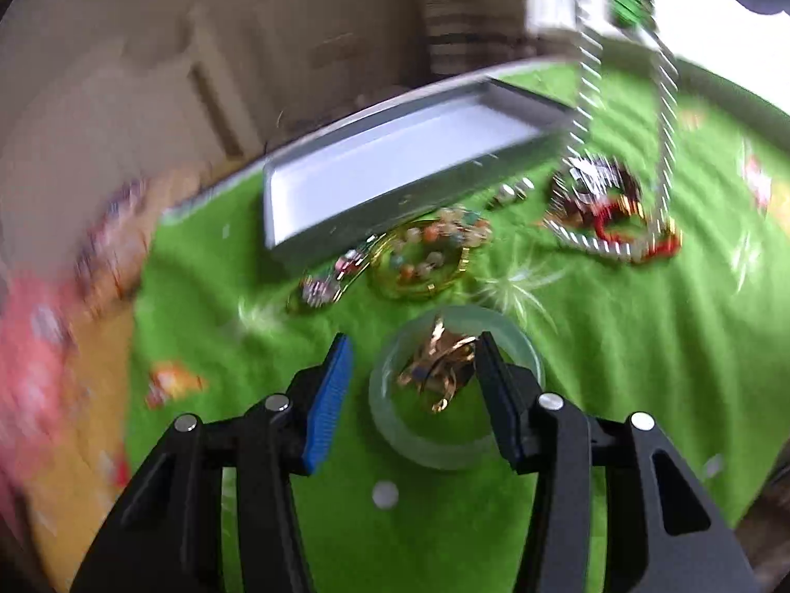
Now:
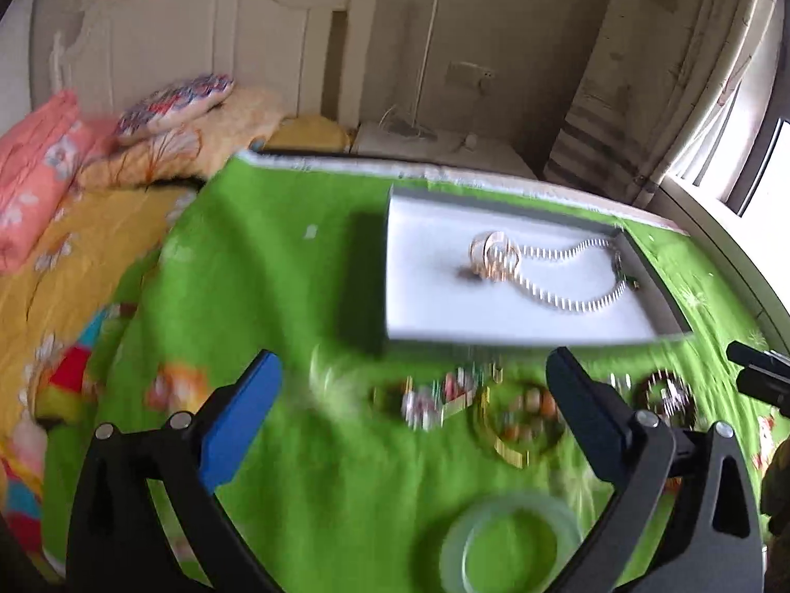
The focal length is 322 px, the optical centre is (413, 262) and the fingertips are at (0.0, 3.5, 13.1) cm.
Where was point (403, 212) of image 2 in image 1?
[285, 174]
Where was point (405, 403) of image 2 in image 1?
[305, 292]
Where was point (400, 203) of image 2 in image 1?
[282, 169]
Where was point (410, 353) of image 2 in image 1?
[307, 259]
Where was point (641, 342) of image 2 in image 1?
[526, 141]
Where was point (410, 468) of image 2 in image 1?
[327, 341]
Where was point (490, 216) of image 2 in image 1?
[362, 134]
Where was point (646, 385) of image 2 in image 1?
[552, 180]
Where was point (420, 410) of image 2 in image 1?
[317, 288]
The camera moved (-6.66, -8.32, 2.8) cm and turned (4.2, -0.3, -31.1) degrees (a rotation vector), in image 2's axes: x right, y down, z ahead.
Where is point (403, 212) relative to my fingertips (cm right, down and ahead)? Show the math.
Same point in image 1: (285, 174)
Lens distortion: too large to triangulate
Estimated depth ≈ 30.6 cm
Right of the camera = (x − centre x) × depth ÷ focal length = (403 − 413) × 30.6 ÷ 322 = -1.0 cm
Down from the camera = (y − centre y) × depth ÷ focal length = (212 − 262) × 30.6 ÷ 322 = -4.8 cm
From the fingertips = (right, down, depth) − fingertips = (-1.0, -4.8, 30.6) − (0.0, 3.5, 13.1) = (-1.0, -8.3, 17.5) cm
Between the fingers? no
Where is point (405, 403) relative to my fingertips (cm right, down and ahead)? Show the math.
Same point in image 1: (305, 292)
Lens distortion: too large to triangulate
Estimated depth ≈ 16.6 cm
Right of the camera ≈ -0.4 cm
Down from the camera ≈ 7.8 cm
From the fingertips = (right, down, depth) − fingertips = (-0.4, 7.8, 16.6) − (0.0, 3.5, 13.1) = (-0.4, 4.3, 3.5) cm
Between the fingers? no
